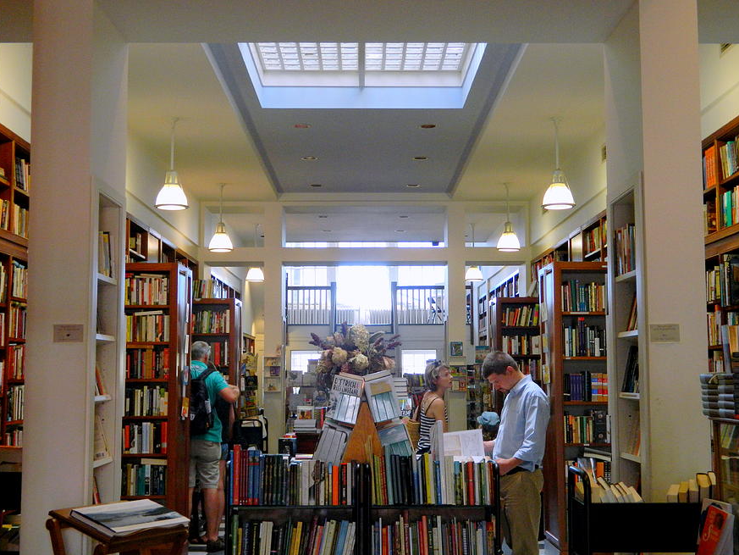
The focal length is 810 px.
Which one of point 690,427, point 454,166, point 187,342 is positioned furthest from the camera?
point 454,166

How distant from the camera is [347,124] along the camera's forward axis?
341 inches

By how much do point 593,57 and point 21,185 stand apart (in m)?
4.56

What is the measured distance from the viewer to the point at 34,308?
4.06 meters

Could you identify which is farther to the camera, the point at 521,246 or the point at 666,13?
the point at 521,246

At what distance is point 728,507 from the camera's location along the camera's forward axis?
124 inches

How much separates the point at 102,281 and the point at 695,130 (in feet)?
10.6

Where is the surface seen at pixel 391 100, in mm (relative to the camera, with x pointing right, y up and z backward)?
(220, 1765, -8105)

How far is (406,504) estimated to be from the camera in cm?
413

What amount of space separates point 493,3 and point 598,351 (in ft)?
13.3

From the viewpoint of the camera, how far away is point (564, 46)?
6.32 metres

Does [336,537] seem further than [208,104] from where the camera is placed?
No

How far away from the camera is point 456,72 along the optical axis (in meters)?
8.05

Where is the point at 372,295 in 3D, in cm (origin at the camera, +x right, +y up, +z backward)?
(6, -45, -2070)

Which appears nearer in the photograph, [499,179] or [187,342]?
[187,342]

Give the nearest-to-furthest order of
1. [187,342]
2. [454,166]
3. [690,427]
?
[690,427]
[187,342]
[454,166]

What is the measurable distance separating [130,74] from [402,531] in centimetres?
474

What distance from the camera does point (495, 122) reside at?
8316 mm

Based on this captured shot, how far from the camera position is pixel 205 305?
10217 mm

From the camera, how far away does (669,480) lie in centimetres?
402

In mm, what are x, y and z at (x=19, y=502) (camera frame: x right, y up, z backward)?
(-1747, -1121, -4055)

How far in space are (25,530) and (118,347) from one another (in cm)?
107

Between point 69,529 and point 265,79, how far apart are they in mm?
5321
